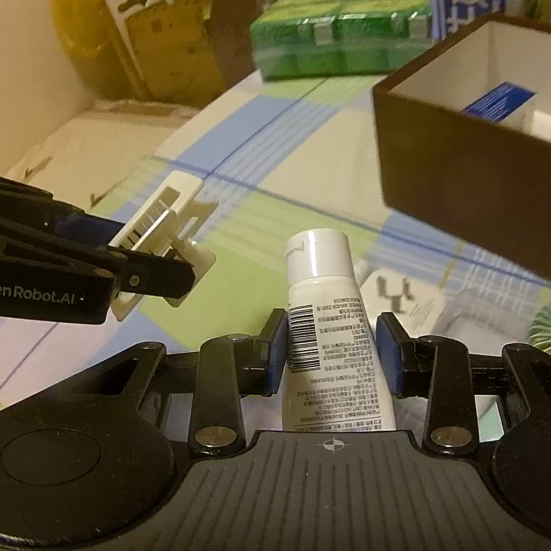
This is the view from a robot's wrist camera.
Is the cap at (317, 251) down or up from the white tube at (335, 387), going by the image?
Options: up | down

up

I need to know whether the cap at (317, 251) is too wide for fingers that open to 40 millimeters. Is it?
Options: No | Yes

No

